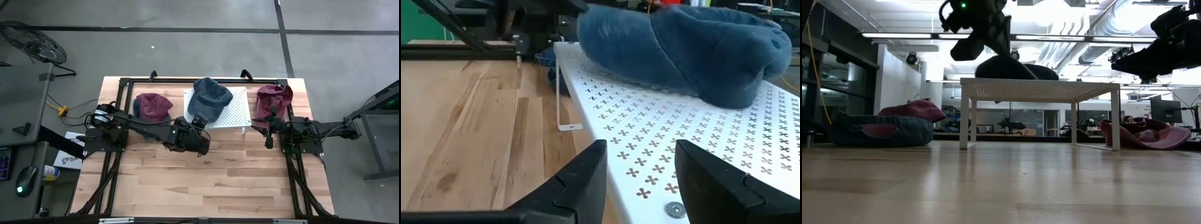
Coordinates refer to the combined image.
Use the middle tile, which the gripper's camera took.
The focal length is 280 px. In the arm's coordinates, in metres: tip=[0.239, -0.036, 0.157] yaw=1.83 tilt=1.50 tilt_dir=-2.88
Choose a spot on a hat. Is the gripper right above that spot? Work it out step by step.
Hat: pixel (699, 43)
Going straight down, the gripper lands at: (637, 209)
Gap right in the picture ≈ 0.059 m
Gap up in the picture ≈ 0.148 m
Picture right, in the arm's axes = (cos(yaw), sin(yaw)) = (cos(1.83), sin(1.83)) = (-0.256, 0.967)
Picture up, in the arm's axes = (-sin(yaw), cos(yaw)) = (-0.967, -0.256)
Move = gap right · picture right + gap up · picture up = 0.059 · (-0.256, 0.967) + 0.148 · (-0.967, -0.256) = (-0.158, 0.019) m
New position = tip + move = (0.239, -0.036) + (-0.158, 0.019) = (0.081, -0.017) m
Length of the move = √((-0.158)² + 0.019²) = 0.159 m
Lined up (within 0.02 m)? 0.159 ≥ 0.02, so no
